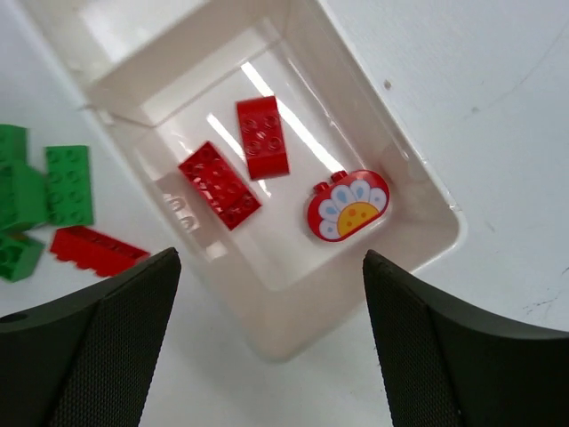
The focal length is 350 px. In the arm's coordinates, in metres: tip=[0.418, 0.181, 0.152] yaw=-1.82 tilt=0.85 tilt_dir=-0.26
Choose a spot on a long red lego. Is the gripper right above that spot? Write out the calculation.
Long red lego: pixel (206, 169)
Going straight down, the gripper lands at: (275, 232)
Gap right in the image: about -0.052 m
Gap up in the image: about 0.049 m
Image right, in the arm's axes = (cos(yaw), sin(yaw)) = (cos(-1.82), sin(-1.82)) = (-0.247, -0.969)
Image up, in the arm's axes = (-sin(yaw), cos(yaw)) = (0.969, -0.247)
Move = gap right * image right + gap up * image up = -0.052 * (-0.247, -0.969) + 0.049 * (0.969, -0.247) = (0.060, 0.038) m
Goal = tip + move = (0.418, 0.181) + (0.060, 0.038) = (0.478, 0.219) m
Length of the move = sqrt(0.060^2 + 0.038^2) = 0.071 m
Lined up (within 0.02 m)? 0.071 >= 0.02, so no
